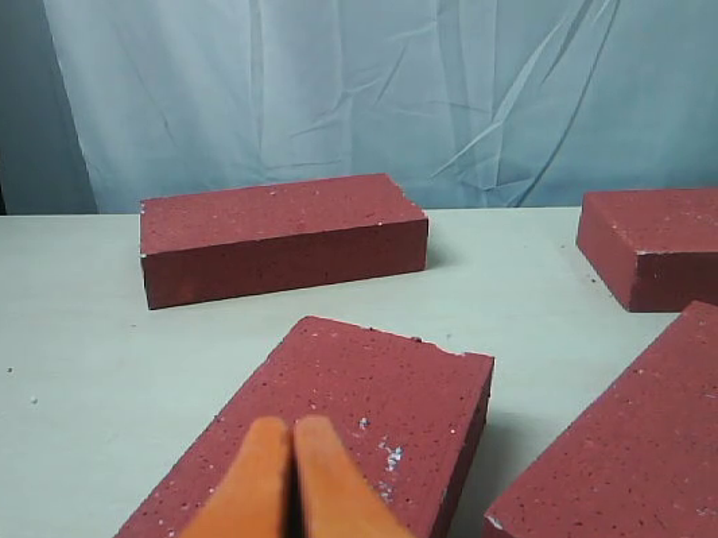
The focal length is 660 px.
1. Am I, at my fingertips, closer than 49 centimetres to the red brick at x=395, y=397? True or false?
True.
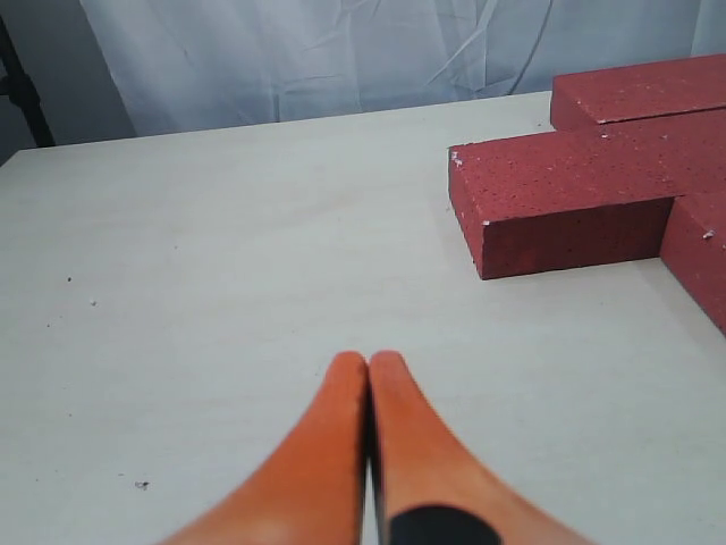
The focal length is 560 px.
2. Am I, at my fingertips, closer than 10 centimetres to the end brick at x=556, y=199? True or false?
False.
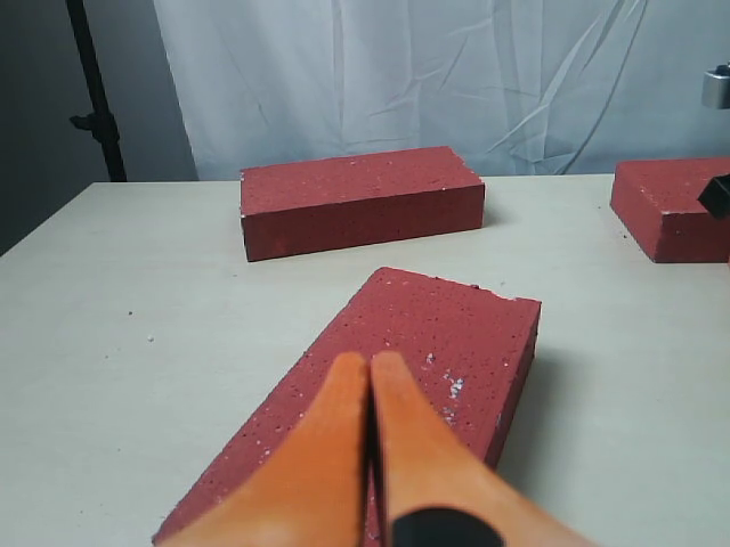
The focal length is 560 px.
3. Am I, at my fingertips, closer than 10 centimetres to the angled brick at x=456, y=331? True or false?
False.
